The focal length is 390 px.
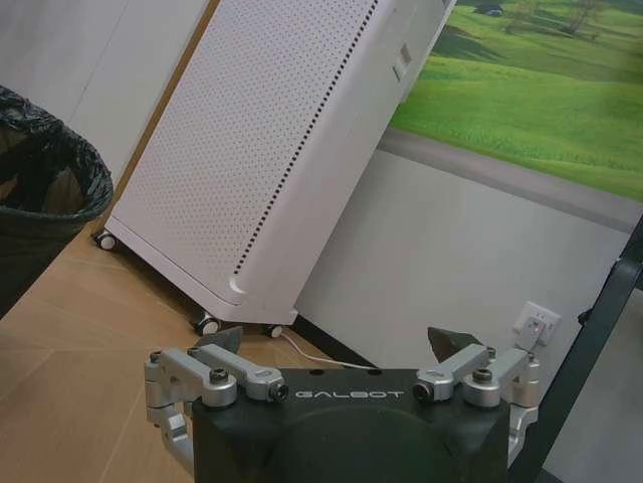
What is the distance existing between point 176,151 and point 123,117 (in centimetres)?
29.1

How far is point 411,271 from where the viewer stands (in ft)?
4.001

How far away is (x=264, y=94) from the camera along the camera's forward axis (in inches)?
38.97

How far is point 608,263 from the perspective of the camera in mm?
984

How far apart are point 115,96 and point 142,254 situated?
0.582 meters

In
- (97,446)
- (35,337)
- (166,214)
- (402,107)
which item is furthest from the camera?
(402,107)

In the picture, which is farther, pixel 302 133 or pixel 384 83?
pixel 384 83

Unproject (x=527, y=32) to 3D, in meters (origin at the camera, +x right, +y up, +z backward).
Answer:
(0.655, 0.652, -1.202)

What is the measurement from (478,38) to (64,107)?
1.460 m

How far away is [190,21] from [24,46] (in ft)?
3.284

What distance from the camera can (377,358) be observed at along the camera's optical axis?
121.3 cm

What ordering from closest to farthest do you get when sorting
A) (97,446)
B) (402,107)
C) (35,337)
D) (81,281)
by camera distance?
(97,446) → (35,337) → (81,281) → (402,107)

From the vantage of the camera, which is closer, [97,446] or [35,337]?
[97,446]

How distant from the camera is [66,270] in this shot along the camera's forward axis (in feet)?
2.944

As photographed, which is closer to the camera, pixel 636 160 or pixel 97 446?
pixel 97 446

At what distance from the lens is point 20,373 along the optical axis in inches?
20.24

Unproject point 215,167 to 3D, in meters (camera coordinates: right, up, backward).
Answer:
(-0.259, 0.198, -1.018)

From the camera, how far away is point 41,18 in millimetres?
1650

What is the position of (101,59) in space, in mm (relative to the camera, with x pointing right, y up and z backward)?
(-748, 645, -1366)

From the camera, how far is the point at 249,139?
0.982 meters

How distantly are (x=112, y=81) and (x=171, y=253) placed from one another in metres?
0.706

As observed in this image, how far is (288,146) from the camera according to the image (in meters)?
0.919

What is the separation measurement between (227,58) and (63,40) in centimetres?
89.8
